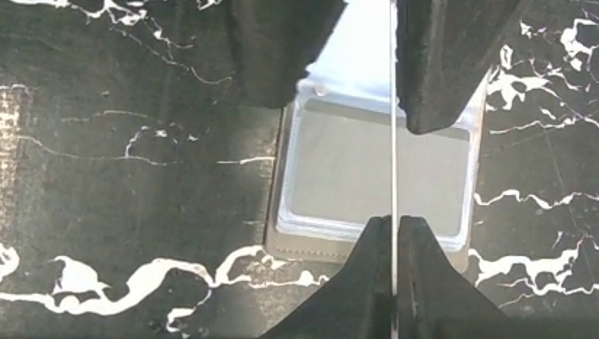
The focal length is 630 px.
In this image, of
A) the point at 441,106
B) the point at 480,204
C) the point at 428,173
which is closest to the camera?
the point at 441,106

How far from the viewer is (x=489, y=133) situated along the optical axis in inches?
12.82

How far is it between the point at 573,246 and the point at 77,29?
271 mm

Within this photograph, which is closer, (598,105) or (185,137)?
(185,137)

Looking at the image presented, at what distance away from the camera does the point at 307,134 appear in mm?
291

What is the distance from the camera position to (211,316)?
0.294 m

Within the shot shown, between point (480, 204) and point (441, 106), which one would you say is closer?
point (441, 106)

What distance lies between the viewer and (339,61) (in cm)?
29.7

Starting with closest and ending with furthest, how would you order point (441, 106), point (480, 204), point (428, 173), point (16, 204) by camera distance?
point (441, 106) → point (16, 204) → point (428, 173) → point (480, 204)

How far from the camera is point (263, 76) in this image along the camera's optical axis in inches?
5.97

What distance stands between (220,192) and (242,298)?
0.161ft

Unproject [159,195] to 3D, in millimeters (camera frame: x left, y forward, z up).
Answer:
(60, 291, -11)

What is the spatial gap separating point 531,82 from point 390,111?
0.092 m

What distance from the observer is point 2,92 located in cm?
28.0

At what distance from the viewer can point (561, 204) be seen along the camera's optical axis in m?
0.334

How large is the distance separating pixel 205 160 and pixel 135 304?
68 mm

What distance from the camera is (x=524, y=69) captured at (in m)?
0.332

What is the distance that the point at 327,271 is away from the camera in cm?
30.5

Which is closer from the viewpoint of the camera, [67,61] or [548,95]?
[67,61]

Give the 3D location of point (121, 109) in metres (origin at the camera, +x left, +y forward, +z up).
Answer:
(0.076, 0.290, 0.026)

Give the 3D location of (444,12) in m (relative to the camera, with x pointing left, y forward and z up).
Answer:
(-0.025, 0.107, 0.028)

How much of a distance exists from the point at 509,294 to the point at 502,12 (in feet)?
0.780

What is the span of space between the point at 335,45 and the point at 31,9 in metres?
0.129
